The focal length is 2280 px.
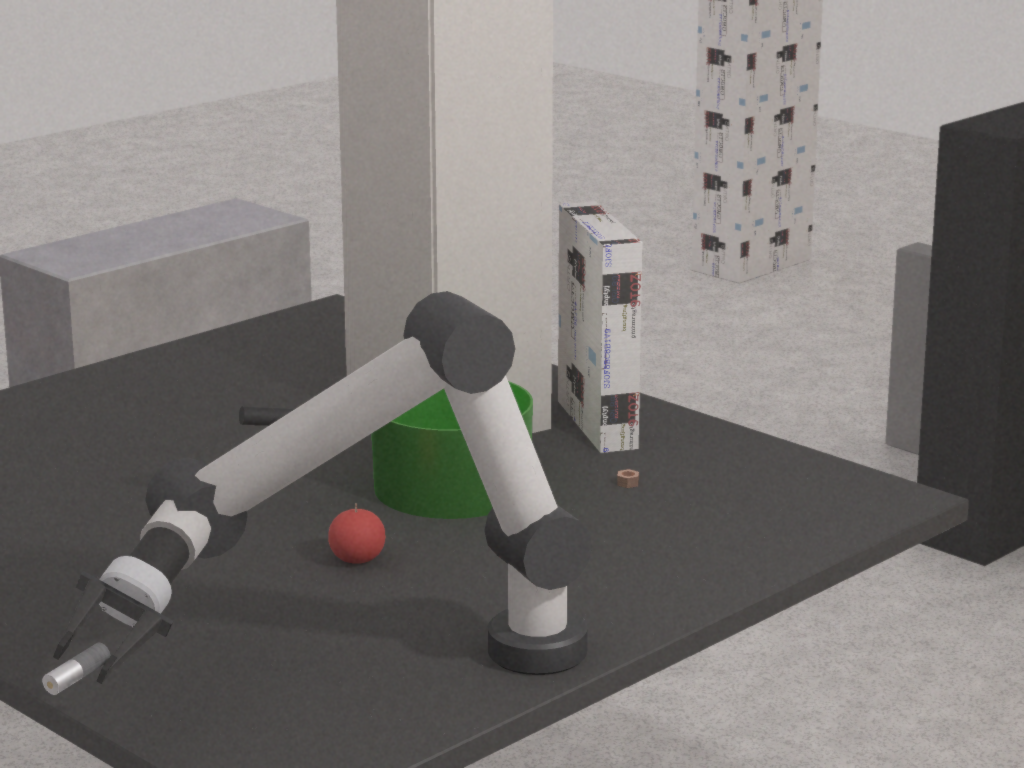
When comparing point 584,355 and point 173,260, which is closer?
point 584,355

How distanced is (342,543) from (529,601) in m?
0.321

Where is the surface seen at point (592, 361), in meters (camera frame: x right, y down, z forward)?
(0.104, -0.029, 2.932)

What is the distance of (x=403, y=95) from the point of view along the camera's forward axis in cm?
282.9

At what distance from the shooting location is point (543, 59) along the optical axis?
2842 mm

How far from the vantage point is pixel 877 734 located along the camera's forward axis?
380.2 cm

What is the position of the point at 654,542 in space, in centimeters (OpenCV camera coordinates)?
(16.7, 18.6, 266.9)

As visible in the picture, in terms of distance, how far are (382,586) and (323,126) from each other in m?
5.452

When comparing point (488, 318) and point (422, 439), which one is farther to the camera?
point (422, 439)

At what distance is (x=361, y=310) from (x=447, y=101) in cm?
37.3

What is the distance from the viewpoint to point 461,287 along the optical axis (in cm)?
287.4

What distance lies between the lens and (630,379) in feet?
9.552

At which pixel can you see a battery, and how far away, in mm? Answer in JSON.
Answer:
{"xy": [76, 668], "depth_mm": 2129}

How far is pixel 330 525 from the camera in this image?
261.0cm

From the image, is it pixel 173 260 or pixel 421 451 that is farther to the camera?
pixel 173 260

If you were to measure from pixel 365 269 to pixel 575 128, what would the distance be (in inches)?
193.12

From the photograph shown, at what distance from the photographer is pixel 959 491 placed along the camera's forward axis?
174.34 inches

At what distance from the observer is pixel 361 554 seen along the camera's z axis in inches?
101.88
